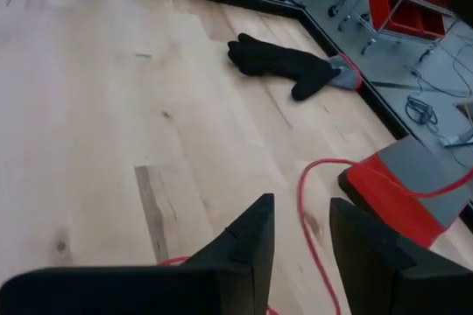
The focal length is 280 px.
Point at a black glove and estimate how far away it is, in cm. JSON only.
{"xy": [261, 58], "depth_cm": 38.7}
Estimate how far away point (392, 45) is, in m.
3.36
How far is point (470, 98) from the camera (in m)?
3.25
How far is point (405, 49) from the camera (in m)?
3.49
